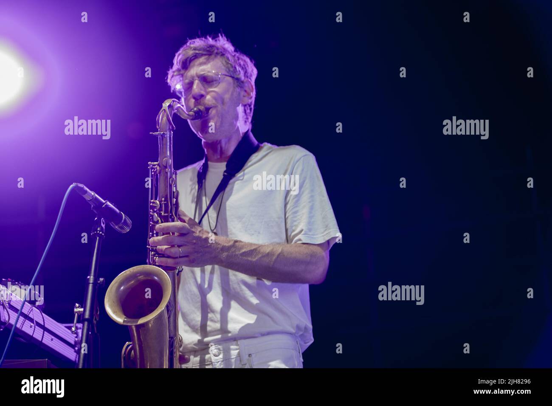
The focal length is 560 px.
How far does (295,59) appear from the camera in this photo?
302 cm

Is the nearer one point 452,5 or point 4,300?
point 4,300

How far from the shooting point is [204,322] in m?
2.52

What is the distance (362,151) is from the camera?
298cm

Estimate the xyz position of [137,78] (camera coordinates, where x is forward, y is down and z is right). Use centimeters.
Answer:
(301, -66, -74)

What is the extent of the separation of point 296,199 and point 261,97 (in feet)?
2.24

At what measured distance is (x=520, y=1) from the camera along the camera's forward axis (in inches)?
121

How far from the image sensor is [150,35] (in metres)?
3.02

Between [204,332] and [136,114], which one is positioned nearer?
[204,332]

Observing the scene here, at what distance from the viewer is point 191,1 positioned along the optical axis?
3029 millimetres

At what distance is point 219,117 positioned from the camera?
2.84 m

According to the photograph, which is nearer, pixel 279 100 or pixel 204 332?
pixel 204 332

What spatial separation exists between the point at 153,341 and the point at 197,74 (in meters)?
1.32

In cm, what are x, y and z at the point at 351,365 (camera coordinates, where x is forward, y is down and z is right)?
(296, 86, 40)

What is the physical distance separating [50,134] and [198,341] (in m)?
1.37

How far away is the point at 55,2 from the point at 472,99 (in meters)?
2.30

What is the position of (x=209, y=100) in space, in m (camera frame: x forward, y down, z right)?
(2.83, -0.52, -0.34)

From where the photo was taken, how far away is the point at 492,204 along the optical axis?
2936 mm

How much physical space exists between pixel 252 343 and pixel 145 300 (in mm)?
575

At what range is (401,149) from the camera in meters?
2.99

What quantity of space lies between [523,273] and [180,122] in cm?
195
